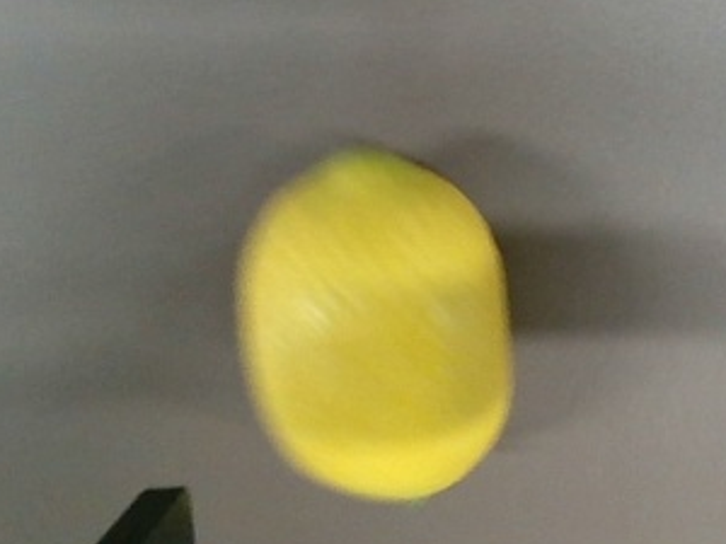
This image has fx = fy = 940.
[request] Using depth, how far is the surface at (x=187, y=39) from the surface at (x=569, y=85)?
a. 9.8 cm
b. 18.6 cm
[reply] a
[request] Which is closest to the camera between the surface at (x=187, y=39) and the surface at (x=315, y=250)?
a. the surface at (x=187, y=39)
b. the surface at (x=315, y=250)
[reply] b
[request] camera to the surface at (x=262, y=184) longer than camera to the surface at (x=431, y=262)?
a. No
b. Yes
[reply] b
[request] What's the length of the vector from the surface at (x=315, y=250) to the surface at (x=431, y=262)?
a. 3.7 cm
b. 8.0 cm
c. 2.5 cm
d. 5.5 cm
[reply] c
[request] Say the depth of the surface at (x=347, y=484).
a. 11.3 cm
b. 97.6 cm
c. 47.6 cm
d. 23.2 cm
[reply] d
